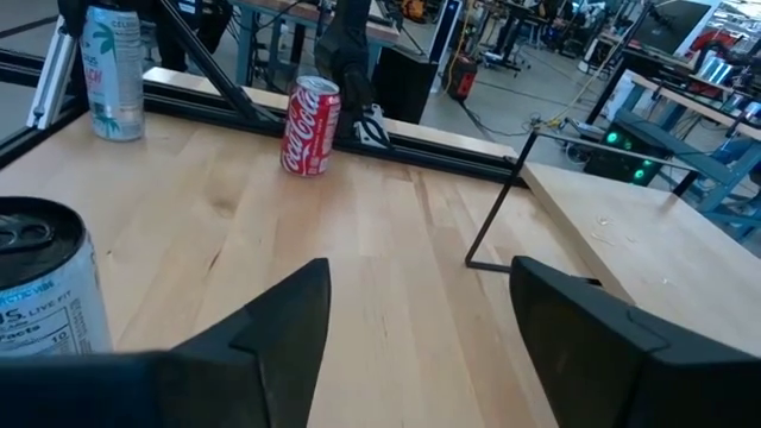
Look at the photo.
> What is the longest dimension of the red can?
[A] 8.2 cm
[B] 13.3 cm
[B]
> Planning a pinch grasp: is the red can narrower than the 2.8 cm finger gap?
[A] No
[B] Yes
[A]
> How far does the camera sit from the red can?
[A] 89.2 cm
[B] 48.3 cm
[B]
